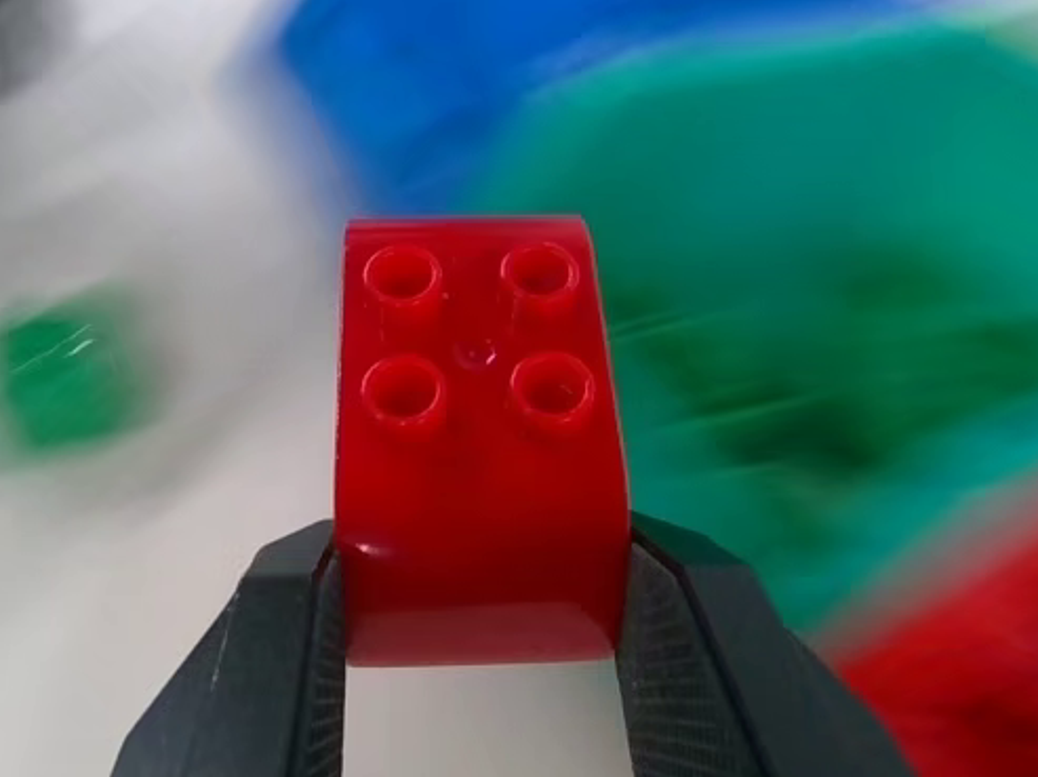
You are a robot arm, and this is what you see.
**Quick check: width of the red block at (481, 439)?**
approx. 3.1 centimetres

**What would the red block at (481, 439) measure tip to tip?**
approx. 5.5 centimetres

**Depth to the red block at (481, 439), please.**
approx. 9.0 centimetres

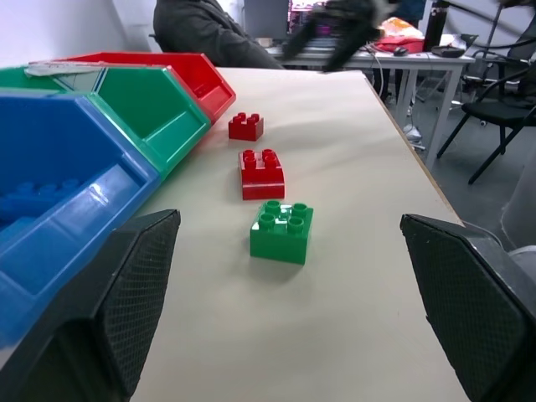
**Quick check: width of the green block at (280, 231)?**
approx. 3.2 centimetres

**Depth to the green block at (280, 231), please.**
approx. 18.4 centimetres

